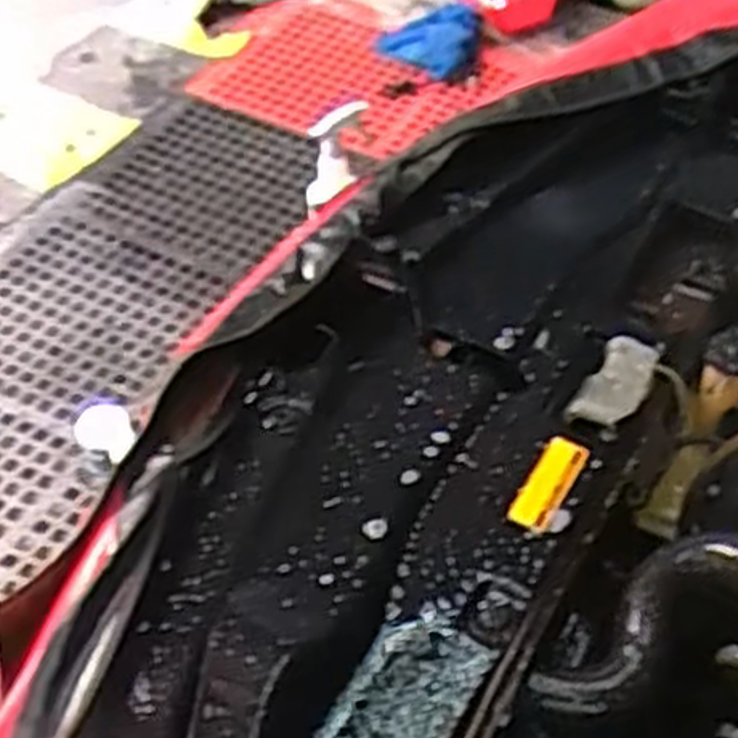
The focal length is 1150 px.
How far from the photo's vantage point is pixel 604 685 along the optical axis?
702 millimetres

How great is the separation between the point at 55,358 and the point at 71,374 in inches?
2.01

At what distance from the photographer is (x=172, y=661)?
25.75 inches

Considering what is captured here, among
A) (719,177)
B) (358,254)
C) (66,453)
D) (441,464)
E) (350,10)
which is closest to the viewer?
(441,464)

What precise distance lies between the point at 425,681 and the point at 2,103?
1.953 metres

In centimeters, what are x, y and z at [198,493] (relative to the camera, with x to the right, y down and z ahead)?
(-10.5, 7.7, 72.7)

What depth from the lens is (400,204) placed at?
87.6 centimetres

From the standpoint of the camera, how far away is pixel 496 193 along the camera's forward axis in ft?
3.036

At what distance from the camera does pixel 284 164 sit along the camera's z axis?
201.3cm

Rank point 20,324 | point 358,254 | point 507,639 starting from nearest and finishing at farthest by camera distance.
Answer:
point 507,639 → point 358,254 → point 20,324

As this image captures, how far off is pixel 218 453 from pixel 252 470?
0.024m

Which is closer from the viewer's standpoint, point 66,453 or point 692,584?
point 692,584

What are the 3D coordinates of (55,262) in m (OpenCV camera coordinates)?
(-0.512, -0.175, 1.945)

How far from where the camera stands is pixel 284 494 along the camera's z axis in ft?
2.421

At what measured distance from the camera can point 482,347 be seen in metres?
0.826

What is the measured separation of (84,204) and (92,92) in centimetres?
50.8

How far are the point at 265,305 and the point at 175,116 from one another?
143.8 cm

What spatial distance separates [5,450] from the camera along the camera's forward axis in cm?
168.6

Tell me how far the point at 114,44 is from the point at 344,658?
75.64 inches

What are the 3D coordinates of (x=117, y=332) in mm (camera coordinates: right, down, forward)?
(-392, -57, 1852)

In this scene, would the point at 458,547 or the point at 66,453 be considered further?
the point at 66,453

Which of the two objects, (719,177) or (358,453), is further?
(719,177)

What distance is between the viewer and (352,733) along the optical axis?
0.641 metres
